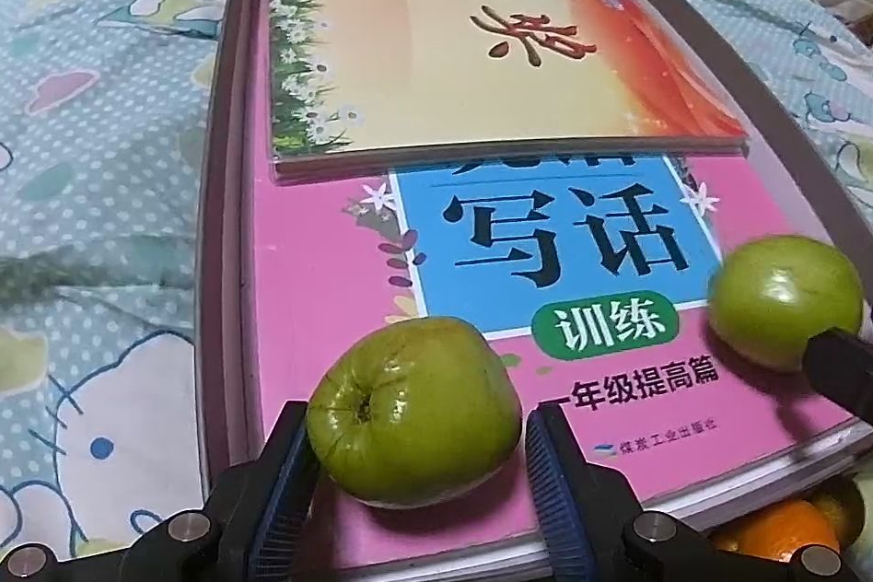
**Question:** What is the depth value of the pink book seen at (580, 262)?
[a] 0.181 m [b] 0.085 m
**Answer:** a

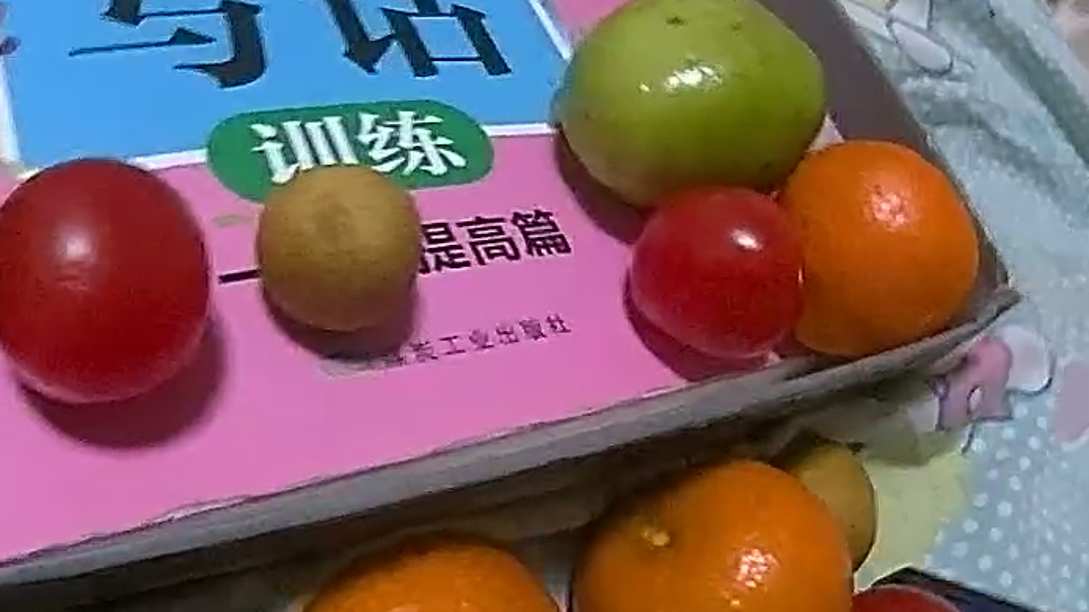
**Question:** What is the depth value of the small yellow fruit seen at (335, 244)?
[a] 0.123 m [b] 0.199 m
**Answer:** a

